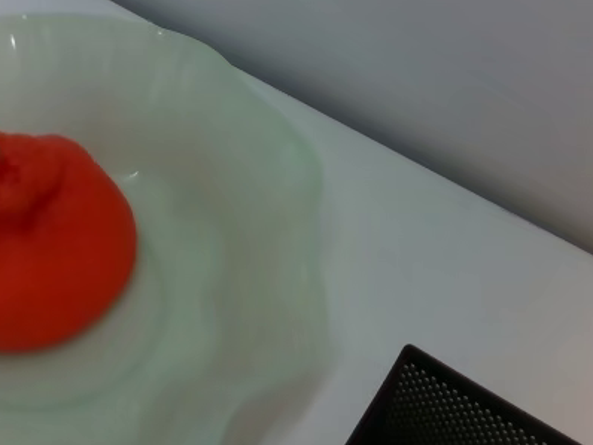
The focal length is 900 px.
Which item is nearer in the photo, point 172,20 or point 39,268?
point 39,268

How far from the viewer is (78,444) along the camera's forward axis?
0.337 metres

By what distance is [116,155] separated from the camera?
0.397 m

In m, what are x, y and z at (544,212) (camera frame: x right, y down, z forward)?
(0.111, -0.005, 0.404)

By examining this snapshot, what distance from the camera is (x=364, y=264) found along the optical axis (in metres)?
0.386

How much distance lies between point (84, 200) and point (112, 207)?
1.4cm

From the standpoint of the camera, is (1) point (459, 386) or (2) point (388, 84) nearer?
(1) point (459, 386)

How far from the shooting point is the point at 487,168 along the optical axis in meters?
0.405

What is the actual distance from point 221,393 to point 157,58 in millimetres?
145

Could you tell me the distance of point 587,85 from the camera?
1.113 feet

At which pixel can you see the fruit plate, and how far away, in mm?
(246, 279), 366 mm

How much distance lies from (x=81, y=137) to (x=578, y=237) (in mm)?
224

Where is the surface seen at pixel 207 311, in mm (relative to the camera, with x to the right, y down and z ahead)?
(-36, 36, 364)

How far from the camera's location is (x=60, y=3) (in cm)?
46.9

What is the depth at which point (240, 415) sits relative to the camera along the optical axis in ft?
1.138

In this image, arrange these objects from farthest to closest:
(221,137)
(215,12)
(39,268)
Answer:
(215,12)
(221,137)
(39,268)

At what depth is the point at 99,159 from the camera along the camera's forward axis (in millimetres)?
396

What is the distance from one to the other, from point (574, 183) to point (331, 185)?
0.105 m
